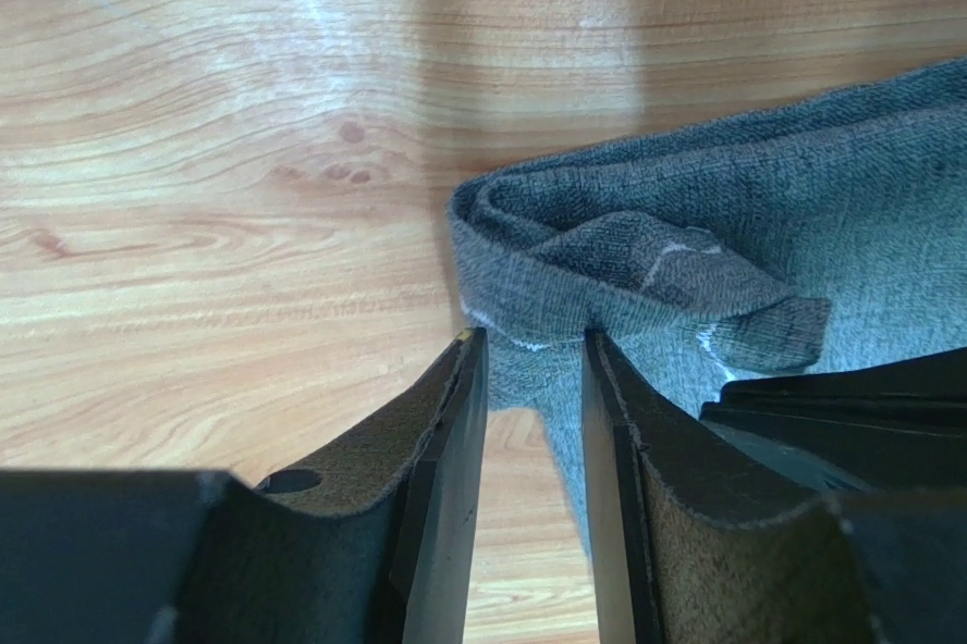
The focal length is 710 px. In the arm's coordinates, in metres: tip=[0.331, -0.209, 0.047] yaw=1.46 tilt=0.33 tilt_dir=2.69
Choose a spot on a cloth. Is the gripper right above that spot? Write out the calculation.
Cloth: at (879, 223)
Where the gripper would land: (530, 323)
Offset right in the image ≈ 0.088 m
Offset up in the image ≈ 0.011 m
Image right, in the arm's axes = (cos(yaw), sin(yaw)) = (cos(1.46), sin(1.46)) = (0.111, 0.994)
Image up, in the arm's axes = (-sin(yaw), cos(yaw)) = (-0.994, 0.111)
Move = offset right · image right + offset up · image up = 0.088 · (0.111, 0.994) + 0.011 · (-0.994, 0.111) = (-0.001, 0.089) m
Goal = tip + move = (0.331, -0.209) + (-0.001, 0.089) = (0.330, -0.120) m
Distance to move = √((-0.001)² + 0.089²) = 0.089 m
Lined up (within 0.02 m)? 0.089 ≥ 0.02, so no
